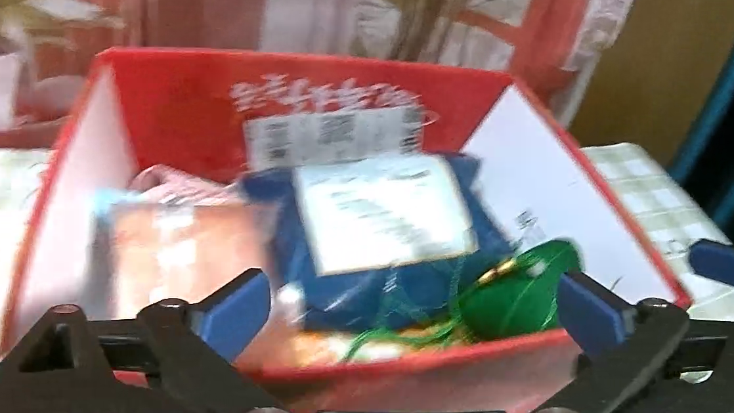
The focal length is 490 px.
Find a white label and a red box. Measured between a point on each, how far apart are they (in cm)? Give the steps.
White label: at (393, 209), depth ≈ 27.0 cm
Red box: at (174, 108), depth ≈ 30.7 cm
Offset across the image ≈ 16.4 cm
Depth offset = 30.7 - 27.0 = 3.7 cm
Distance = √(offset across the image² + depth offset²) = √(16.4² + 3.7²) = 16.8 cm
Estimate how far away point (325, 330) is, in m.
0.237
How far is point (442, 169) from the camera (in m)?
0.295
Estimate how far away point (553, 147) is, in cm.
32.4
